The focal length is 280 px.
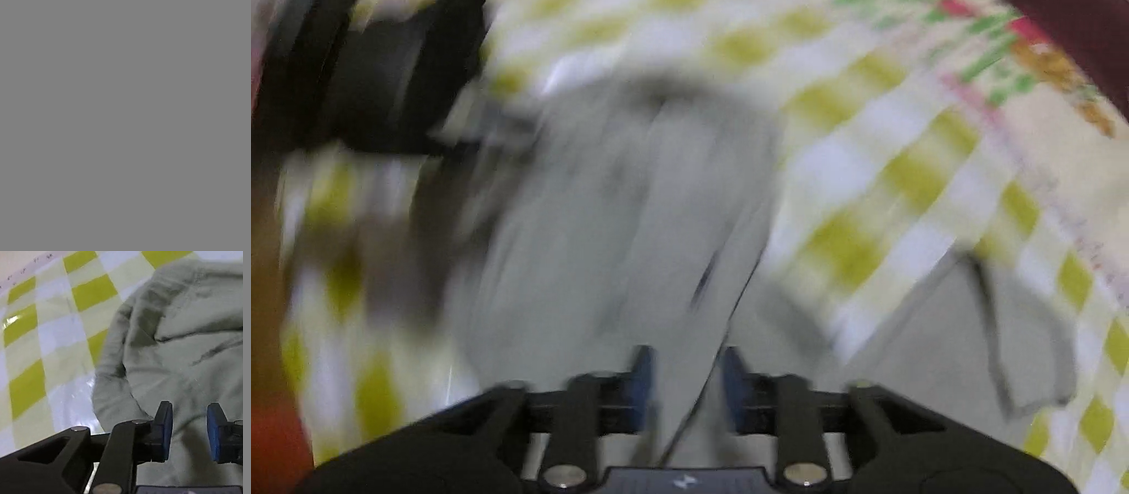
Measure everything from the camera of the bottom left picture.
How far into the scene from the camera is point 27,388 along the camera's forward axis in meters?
0.284

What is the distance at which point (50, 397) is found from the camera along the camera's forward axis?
0.864 ft

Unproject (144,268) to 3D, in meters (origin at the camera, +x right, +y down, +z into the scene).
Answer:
(0.026, -0.133, 0.337)

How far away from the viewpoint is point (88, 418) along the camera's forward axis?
0.233 metres

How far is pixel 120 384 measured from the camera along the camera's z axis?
0.683 feet

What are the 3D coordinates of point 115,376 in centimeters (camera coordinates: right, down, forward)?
(-0.5, 0.3, 21.3)

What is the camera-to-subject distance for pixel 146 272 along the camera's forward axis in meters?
0.330

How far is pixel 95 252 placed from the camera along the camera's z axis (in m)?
0.415

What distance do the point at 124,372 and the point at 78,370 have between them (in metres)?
0.068

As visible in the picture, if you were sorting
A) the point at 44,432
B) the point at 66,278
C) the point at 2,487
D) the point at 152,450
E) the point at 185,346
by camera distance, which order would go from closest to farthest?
the point at 2,487 < the point at 152,450 < the point at 185,346 < the point at 44,432 < the point at 66,278

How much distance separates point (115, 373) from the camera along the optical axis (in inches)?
8.42

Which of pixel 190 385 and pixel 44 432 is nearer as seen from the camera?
pixel 190 385

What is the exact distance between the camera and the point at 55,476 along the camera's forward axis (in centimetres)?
7.1

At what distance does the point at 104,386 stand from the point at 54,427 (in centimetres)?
7.1

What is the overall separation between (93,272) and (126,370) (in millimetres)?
228

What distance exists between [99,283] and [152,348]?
6.94 inches

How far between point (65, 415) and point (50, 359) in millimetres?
72

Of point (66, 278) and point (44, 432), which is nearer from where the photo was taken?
point (44, 432)

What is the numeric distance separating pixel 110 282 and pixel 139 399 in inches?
8.19

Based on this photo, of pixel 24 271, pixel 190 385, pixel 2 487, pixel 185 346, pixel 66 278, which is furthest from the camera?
pixel 24 271

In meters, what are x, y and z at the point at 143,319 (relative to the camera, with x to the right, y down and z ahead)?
(0.018, -0.043, 0.227)

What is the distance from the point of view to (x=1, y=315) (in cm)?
38.6

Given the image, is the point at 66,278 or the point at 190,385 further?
the point at 66,278
